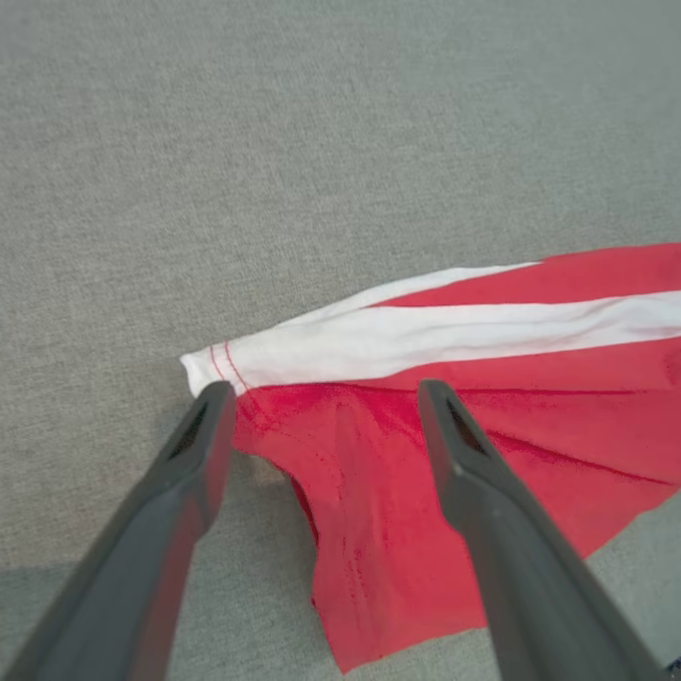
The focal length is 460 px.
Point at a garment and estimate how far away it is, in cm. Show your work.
Position in the image: (584, 379)
Edges: (489, 268), (591, 554)
Apparent size = sqrt((591 - 489)**2 + (554 - 268)**2) = 304 px
Real size ~ 14.5 cm
Depth = focal length * real size / apparent size = 460 * 14.5 / 304 = 21.9 cm
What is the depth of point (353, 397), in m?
0.190
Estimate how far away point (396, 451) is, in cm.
19.3
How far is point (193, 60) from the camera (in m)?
0.210
